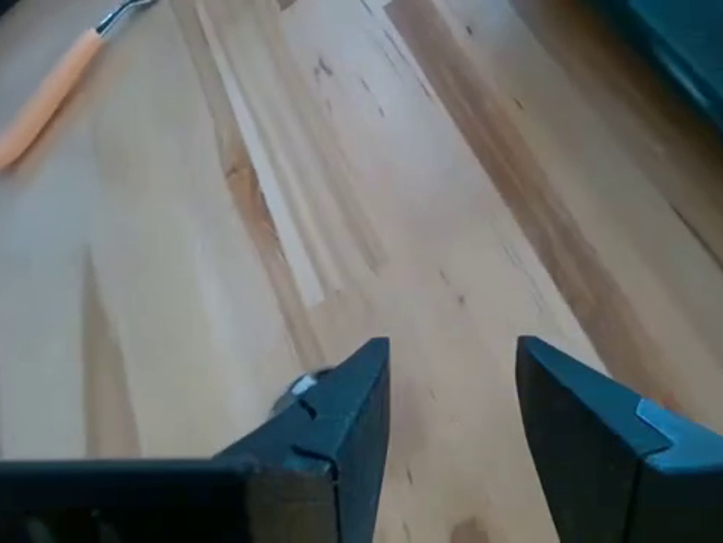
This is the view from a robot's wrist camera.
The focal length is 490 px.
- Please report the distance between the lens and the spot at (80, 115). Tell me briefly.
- Roughly 0.308 m from the viewpoint.
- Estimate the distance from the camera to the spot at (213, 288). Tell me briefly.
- 0.224 m, roughly.
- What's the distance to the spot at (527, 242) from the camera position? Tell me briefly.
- 0.165 m, roughly.
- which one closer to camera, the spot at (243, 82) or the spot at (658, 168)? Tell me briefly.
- The closer one is the spot at (658, 168).
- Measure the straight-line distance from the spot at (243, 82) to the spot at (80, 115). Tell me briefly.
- Straight line: 0.121 m.
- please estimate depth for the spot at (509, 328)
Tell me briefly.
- I'd estimate 0.160 m.
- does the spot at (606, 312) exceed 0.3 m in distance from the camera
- no
